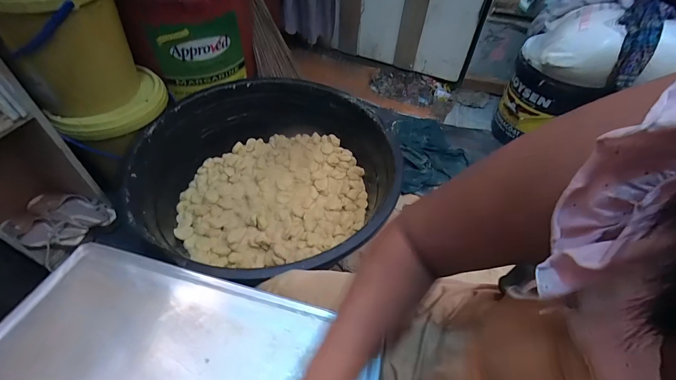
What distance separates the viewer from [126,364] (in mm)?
373

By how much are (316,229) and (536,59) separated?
796mm

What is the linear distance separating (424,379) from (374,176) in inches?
27.01

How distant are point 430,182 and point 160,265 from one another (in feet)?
2.869

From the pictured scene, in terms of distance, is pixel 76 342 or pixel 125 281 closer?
pixel 76 342

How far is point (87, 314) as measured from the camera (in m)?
0.405

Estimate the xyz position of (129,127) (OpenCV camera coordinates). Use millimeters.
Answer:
(-553, -167, 832)

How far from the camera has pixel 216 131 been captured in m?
1.067

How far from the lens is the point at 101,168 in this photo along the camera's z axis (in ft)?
2.789

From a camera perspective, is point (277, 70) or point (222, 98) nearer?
point (222, 98)

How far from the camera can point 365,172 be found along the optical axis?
1014mm

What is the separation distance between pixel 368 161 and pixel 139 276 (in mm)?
748

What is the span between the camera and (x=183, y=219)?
88.1cm

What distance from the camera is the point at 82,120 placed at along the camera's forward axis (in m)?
0.797

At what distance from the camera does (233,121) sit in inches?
42.12

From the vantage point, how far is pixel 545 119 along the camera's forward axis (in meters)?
1.048

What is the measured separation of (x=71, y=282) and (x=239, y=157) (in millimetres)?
680

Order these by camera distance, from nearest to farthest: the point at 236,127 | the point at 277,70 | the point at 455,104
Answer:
the point at 236,127 < the point at 277,70 < the point at 455,104

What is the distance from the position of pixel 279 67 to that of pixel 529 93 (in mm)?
894

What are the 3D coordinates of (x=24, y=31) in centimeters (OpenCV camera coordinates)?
(-60.7, -30.7, 60.7)

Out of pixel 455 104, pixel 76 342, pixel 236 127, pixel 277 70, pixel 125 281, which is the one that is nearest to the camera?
pixel 76 342

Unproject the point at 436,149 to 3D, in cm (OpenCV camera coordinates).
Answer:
(37.0, -15.4, 118.0)

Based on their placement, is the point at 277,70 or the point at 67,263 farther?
the point at 277,70
